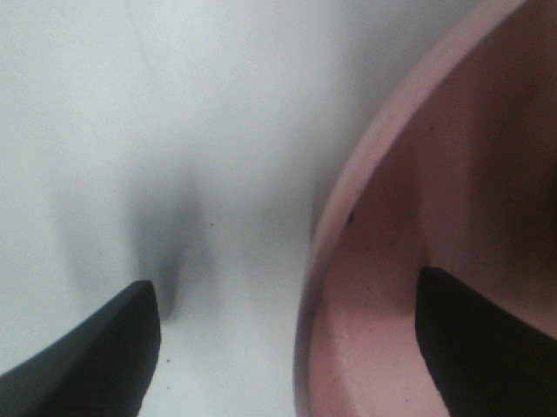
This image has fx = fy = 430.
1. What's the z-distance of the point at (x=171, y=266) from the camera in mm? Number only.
120
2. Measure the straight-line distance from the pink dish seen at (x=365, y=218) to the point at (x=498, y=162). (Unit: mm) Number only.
37
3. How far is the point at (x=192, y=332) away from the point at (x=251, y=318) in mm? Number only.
17
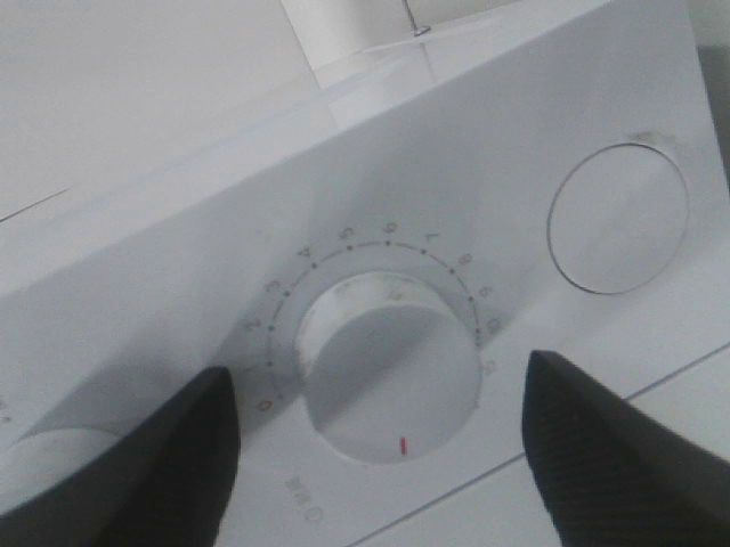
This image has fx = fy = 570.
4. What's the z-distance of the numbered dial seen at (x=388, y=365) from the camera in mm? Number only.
113
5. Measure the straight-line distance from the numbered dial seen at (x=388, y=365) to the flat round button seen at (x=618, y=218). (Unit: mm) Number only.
64
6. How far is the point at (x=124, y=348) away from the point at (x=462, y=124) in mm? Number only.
84
